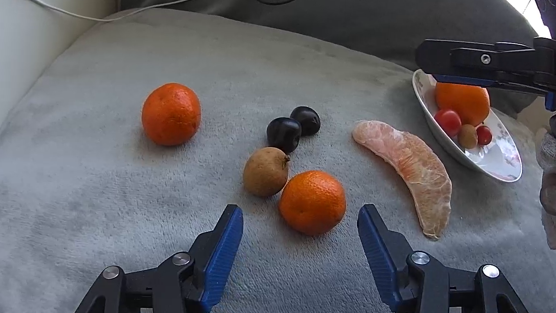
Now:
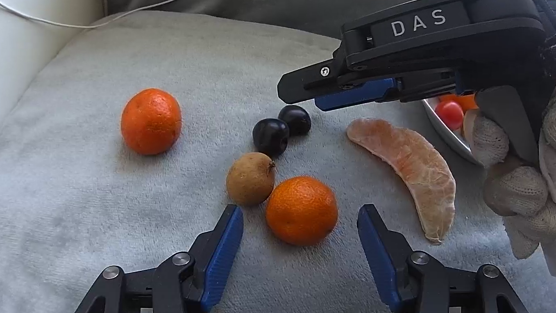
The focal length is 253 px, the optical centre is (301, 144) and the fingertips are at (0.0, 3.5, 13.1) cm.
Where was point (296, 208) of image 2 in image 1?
[310, 197]
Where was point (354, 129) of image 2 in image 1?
[359, 131]
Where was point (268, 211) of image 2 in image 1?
[282, 200]
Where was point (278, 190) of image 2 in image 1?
[292, 181]
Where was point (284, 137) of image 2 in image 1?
[297, 135]
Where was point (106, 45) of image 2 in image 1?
[121, 40]
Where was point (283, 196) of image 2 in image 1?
[298, 186]
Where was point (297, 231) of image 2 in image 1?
[309, 219]
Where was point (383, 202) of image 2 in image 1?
[385, 199]
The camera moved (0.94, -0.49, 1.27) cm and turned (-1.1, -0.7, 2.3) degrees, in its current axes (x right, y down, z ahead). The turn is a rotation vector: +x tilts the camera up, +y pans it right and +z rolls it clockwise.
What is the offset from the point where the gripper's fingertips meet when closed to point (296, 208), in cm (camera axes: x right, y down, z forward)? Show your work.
Match in image 1: (310, 197)
Lens distortion: small
Corrected for the turn = (310, 197) rotated by (1.1, 0.7, -2.3) degrees = (315, 192)
Disparity in x = 315 - 296 = 19 px
Pixels from centre = 315 - 301 = 14 px
Depth = (focal length * move right - pixels from centre * move ahead) / disparity = (253 * 0.94 - 14 * 1.27) / 19 = (237.82 - 17.78) / 19 = 220.04 / 19 = 11.6 cm
Right of the camera = (x - centre x) * depth / focal length = (296 - 301) * 11.6 / 253 = -0.2 cm
Down from the camera = (y - centre y) * depth / focal length = (208 - 144) * 11.6 / 253 = 2.9 cm
From the fingertips = (right, down, depth) - fingertips = (-0.2, 2.9, 11.6) - (0.0, 3.5, 13.1) = (-0.2, -0.6, -1.5) cm
Between the fingers? yes
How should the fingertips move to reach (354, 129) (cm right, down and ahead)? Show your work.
Match in image 1: (359, 131)
Lens distortion: small
Corrected for the turn = (359, 131) rotated by (1.1, 0.7, -2.3) degrees = (362, 124)
Disparity in x = 362 - 354 = 8 px, too small to triangulate
Depth: about 18.3 cm
Right of the camera = (x - centre x) * depth / focal length = (354 - 301) * 18.3 / 253 = 3.8 cm
Down from the camera = (y - centre y) * depth / focal length = (129 - 144) * 18.3 / 253 = -1.1 cm
From the fingertips = (right, down, depth) - fingertips = (3.8, -1.1, 18.3) - (0.0, 3.5, 13.1) = (3.8, -4.6, 5.2) cm
Between the fingers? no
